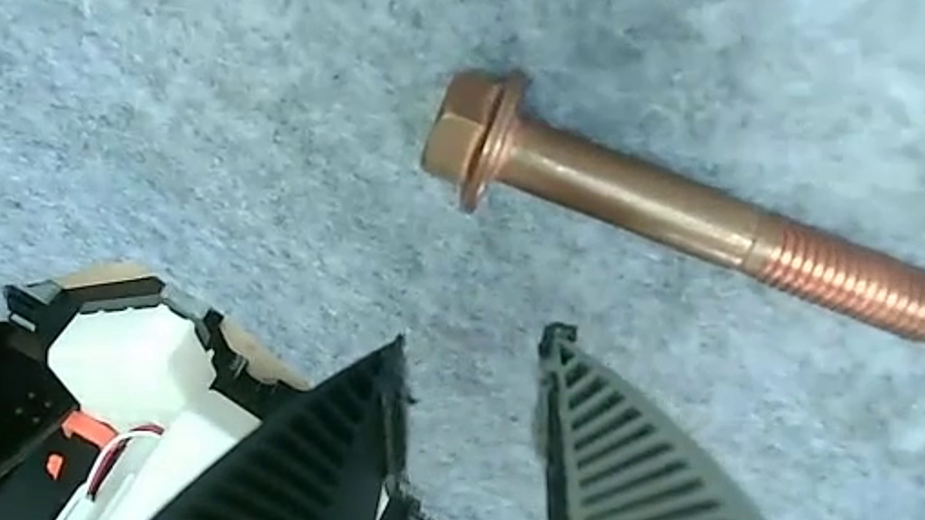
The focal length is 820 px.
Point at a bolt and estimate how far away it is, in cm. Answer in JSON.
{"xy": [678, 202], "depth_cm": 11.7}
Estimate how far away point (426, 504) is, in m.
0.239
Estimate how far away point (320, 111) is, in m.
0.137
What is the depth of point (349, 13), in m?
0.120
